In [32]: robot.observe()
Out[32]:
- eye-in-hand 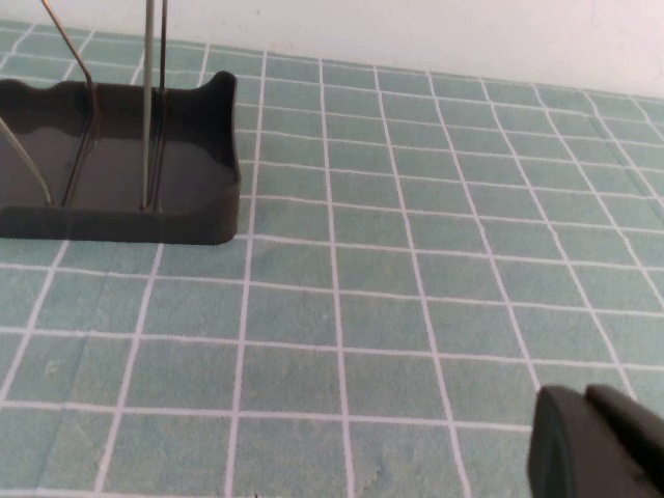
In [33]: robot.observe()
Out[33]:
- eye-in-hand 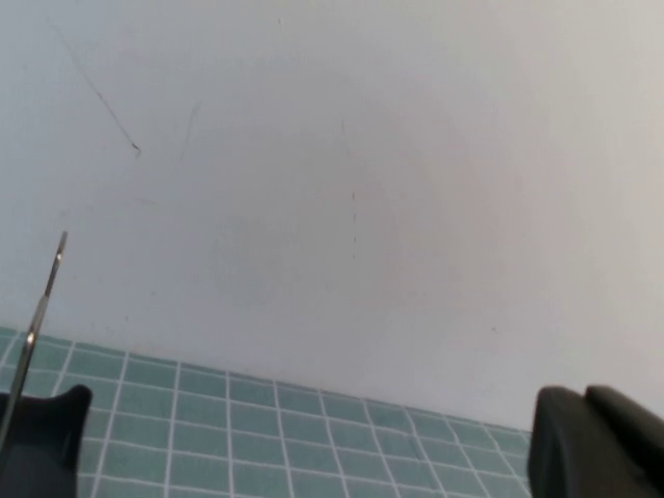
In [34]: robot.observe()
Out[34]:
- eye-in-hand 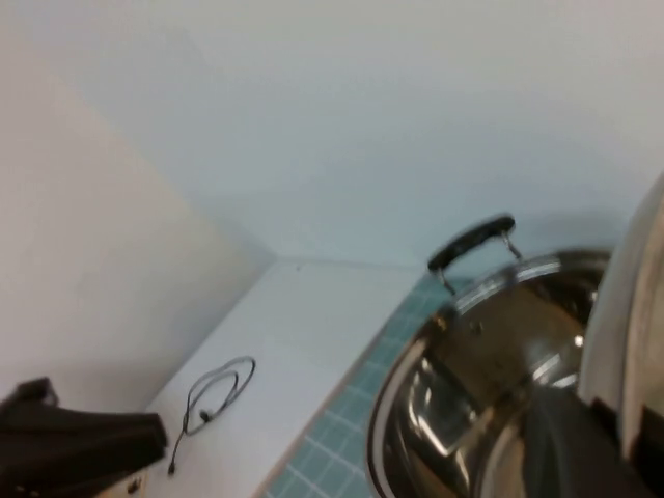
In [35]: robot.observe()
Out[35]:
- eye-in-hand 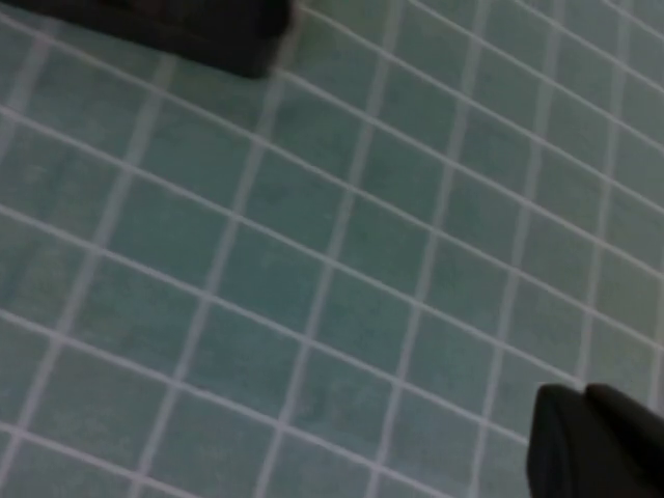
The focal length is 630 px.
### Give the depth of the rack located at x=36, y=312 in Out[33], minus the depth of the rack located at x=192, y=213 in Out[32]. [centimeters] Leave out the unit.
23.8

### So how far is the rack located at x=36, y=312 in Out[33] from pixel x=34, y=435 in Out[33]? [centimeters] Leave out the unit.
15.0

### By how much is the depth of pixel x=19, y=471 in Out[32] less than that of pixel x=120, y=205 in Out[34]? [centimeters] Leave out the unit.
106.3

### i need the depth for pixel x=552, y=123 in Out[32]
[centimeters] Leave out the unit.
54.1

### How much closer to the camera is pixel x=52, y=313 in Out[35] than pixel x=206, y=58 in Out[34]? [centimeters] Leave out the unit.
47.4

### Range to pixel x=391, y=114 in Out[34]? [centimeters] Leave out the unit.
59.7

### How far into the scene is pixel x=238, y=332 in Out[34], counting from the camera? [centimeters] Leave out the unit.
117.4

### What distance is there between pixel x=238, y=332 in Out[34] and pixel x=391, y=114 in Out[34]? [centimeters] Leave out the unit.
67.7

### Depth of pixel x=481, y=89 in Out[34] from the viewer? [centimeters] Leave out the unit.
49.2

